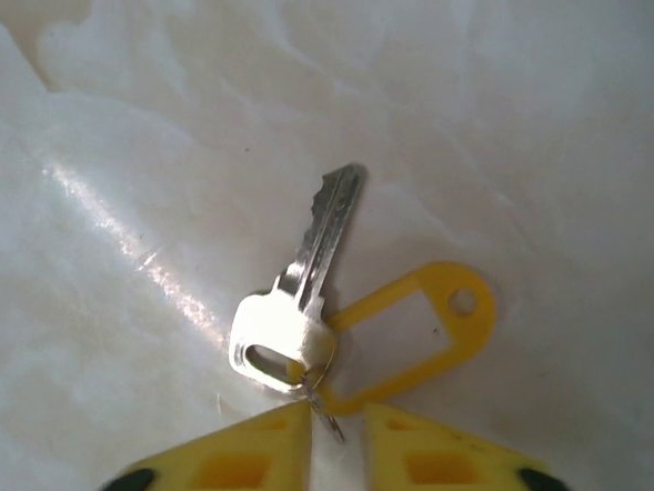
**Question:** Please estimate how far pixel (480, 149) lies from pixel (114, 127). I need it in cm. No need to be exact.
**Answer:** 8

**Question:** Looking at this photo, what's the depth of pixel (285, 228) (cm)? No need to be exact.
**Answer:** 10

**Question:** Is pixel (480, 149) at less than 5 cm from the camera?
**Answer:** No.

**Question:** Am I right that pixel (480, 209) is closer to the camera than pixel (99, 441), or not?
**Answer:** Yes.

**Question:** Depth reading at pixel (144, 261) (cm)? No need to be exact.
**Answer:** 10

**Question:** Roughly how far is pixel (480, 209) from pixel (260, 418) in the actual scene (cm)? No need to be exact.
**Answer:** 6

